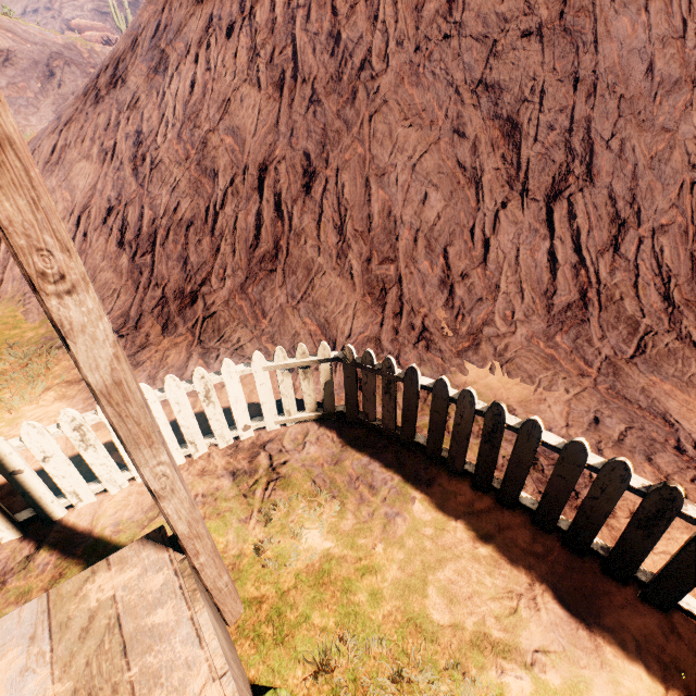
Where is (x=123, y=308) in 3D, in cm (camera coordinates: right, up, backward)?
(-380, 67, -589)

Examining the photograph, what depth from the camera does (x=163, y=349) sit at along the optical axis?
205 inches

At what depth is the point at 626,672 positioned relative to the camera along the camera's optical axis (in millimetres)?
2072

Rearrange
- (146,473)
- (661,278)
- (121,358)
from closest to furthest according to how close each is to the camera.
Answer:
(121,358) → (146,473) → (661,278)

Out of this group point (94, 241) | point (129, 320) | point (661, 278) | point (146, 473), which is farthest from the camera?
point (94, 241)

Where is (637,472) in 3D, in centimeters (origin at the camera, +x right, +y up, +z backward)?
(267, -115, -320)

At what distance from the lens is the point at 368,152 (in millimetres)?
5082

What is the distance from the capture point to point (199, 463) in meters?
3.50

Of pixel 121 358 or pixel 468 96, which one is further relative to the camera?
pixel 468 96

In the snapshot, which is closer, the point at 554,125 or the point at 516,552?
the point at 516,552

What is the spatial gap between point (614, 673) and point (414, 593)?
119 centimetres

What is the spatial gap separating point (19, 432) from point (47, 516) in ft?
5.41

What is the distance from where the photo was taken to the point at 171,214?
6.11 metres

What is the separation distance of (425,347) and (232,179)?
421 centimetres

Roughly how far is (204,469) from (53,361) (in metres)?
3.52

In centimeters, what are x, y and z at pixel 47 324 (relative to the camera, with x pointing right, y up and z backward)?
(-527, 41, -610)

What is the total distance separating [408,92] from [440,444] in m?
4.88

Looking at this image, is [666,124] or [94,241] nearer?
[666,124]

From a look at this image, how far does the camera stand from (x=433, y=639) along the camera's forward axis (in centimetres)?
223

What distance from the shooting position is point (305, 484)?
3238 millimetres

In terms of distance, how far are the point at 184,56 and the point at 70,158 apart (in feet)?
11.5

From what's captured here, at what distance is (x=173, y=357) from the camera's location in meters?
5.04

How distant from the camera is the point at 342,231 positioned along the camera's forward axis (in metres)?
5.09
